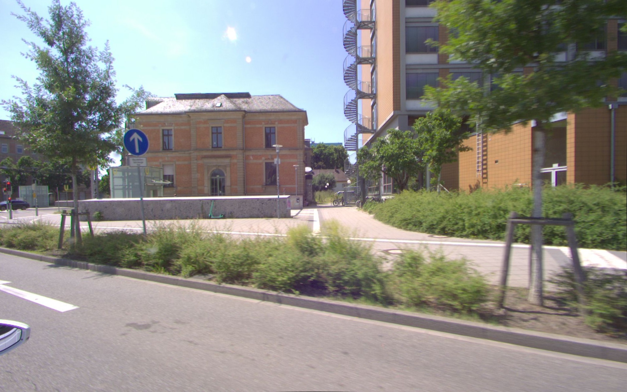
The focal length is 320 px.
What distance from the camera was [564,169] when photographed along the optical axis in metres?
15.1

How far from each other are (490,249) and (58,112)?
39.2 ft

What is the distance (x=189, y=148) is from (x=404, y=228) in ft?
106

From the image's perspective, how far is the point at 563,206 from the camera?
844 cm

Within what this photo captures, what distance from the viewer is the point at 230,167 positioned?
37.4 m

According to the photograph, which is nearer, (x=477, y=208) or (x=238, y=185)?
(x=477, y=208)

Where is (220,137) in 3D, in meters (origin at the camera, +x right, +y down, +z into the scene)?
(-12.70, -8.38, 43.52)

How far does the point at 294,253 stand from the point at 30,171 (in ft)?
325

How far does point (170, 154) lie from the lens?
38249 mm

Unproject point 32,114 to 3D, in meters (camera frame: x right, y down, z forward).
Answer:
(-7.90, -2.38, 9.01)

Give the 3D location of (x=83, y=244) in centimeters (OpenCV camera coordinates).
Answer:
(-629, 111, 874)

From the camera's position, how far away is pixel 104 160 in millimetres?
10528

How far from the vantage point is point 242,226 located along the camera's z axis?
1477 centimetres

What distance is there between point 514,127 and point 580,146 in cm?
1373

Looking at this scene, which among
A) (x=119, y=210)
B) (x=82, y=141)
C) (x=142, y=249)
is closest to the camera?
(x=142, y=249)

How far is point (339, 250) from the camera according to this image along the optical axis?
17.7 ft

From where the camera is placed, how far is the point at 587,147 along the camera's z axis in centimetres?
1414

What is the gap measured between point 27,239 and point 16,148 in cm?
9032

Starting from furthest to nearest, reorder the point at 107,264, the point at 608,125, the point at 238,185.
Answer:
the point at 238,185
the point at 608,125
the point at 107,264

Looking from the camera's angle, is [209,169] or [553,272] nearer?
[553,272]

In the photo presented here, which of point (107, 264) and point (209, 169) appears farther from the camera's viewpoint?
point (209, 169)

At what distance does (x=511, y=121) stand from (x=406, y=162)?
58.5ft

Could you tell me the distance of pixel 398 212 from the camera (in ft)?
44.5
